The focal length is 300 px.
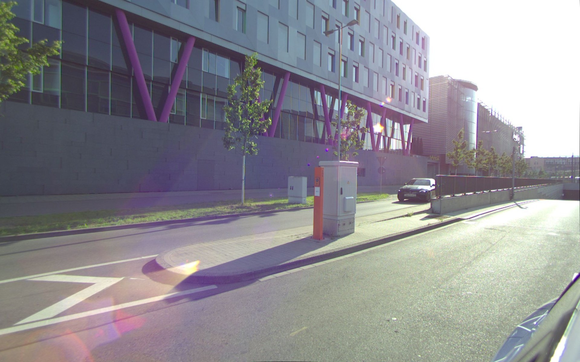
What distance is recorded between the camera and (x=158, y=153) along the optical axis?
70.9ft

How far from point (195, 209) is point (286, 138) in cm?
1933

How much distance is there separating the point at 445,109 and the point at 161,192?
64.2m

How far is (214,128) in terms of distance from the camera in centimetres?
2598

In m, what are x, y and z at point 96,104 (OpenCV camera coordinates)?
(-12.44, -4.64, 19.67)

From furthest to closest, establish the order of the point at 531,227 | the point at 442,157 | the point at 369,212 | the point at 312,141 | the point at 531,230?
the point at 442,157 > the point at 312,141 > the point at 369,212 > the point at 531,227 > the point at 531,230

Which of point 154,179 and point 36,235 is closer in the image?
point 36,235

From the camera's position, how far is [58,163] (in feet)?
57.5

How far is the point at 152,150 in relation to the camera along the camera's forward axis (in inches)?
838

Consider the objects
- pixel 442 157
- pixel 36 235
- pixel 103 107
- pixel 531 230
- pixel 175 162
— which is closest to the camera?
pixel 36 235

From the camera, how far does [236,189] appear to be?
25.4 m

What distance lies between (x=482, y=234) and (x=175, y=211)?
1063 cm

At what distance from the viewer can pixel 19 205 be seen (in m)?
12.6

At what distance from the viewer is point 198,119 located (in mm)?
24940

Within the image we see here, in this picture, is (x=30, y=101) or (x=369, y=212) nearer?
(x=369, y=212)

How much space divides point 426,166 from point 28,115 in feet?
193

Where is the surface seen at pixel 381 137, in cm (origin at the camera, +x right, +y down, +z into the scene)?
(1588, -634, 4962)

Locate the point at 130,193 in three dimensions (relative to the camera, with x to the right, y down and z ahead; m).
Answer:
(-10.03, 0.99, 19.38)

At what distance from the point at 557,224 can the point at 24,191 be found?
80.3ft

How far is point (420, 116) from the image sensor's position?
181ft

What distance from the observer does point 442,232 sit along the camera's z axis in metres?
8.57

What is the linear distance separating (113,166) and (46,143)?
143 inches
